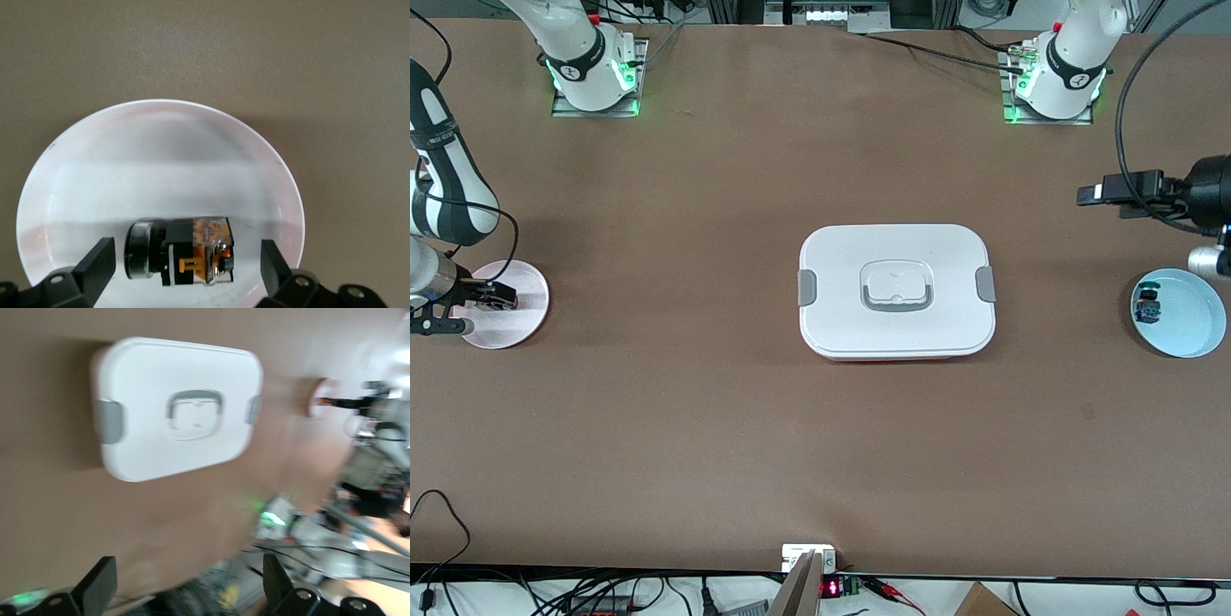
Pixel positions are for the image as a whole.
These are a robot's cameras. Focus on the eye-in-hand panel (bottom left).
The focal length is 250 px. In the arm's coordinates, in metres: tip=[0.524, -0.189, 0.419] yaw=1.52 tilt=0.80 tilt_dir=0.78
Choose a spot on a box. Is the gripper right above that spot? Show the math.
Box: pixel (176, 414)
Where the gripper would land: (59, 398)
Offset right in the picture ≈ 0.151 m
Offset up in the picture ≈ -0.023 m
Picture right, in the arm's axes = (cos(yaw), sin(yaw)) = (cos(1.52), sin(1.52)) = (0.051, 0.999)
Picture up, in the arm's axes = (-sin(yaw), cos(yaw)) = (-0.999, 0.051)
Move = offset right · picture right + offset up · picture up = 0.151 · (0.051, 0.999) + (-0.023) · (-0.999, 0.051) = (0.031, 0.150) m
New position = tip + move = (0.524, -0.189) + (0.031, 0.150) = (0.555, -0.039) m
Length of the move = √(0.031² + 0.150²) = 0.153 m
Lined up (within 0.02 m)? 0.153 ≥ 0.02, so no
